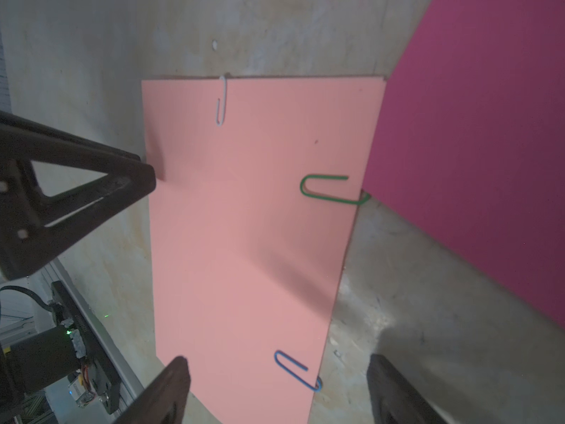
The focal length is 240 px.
In camera coordinates, the surface at (x=144, y=109) has a depth of 16 cm.
The blue paperclip at pixel (x=297, y=370) and the surface at (x=535, y=348) are 9 cm apart.
From the lens, the green paperclip at pixel (x=330, y=191) is about 10 cm away.
The range offset of the surface at (x=200, y=285) beyond the blue paperclip at pixel (x=297, y=370) is 4 cm.
The range from the camera to the magenta sheet at pixel (x=495, y=165) is 7 cm.
In camera coordinates, the surface at (x=359, y=266) has a depth of 10 cm.
The range from the camera to the surface at (x=358, y=120) is 9 cm.
